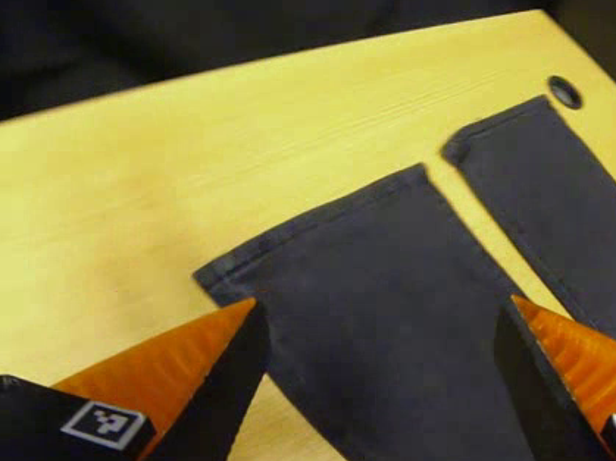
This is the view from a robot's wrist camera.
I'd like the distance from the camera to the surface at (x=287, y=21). It's about 24.8 inches away.
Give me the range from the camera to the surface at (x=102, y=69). 29.1 inches.
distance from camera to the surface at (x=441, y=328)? 12.1 inches, roughly.
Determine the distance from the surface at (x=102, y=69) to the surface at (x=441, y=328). Just about 29.1 inches.
